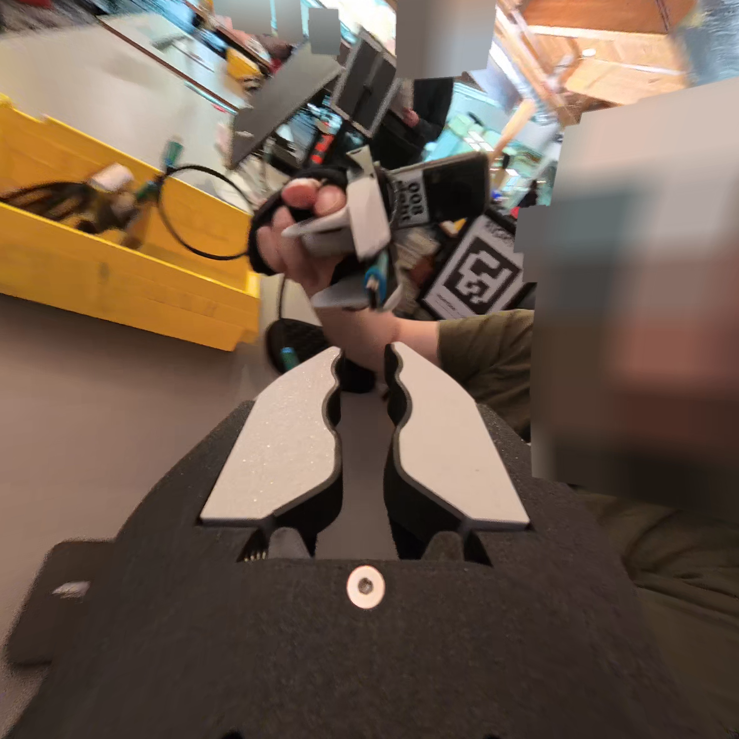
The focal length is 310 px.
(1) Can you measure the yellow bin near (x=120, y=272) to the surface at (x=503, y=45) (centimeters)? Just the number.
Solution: 714.1
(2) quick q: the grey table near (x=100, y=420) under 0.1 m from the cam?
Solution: No
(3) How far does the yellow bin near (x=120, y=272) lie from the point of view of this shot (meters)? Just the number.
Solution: 0.295
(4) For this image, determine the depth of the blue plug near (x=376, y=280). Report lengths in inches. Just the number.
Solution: 5.7
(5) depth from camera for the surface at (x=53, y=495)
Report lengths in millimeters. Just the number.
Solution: 222
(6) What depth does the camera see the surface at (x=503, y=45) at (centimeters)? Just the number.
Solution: 484.9
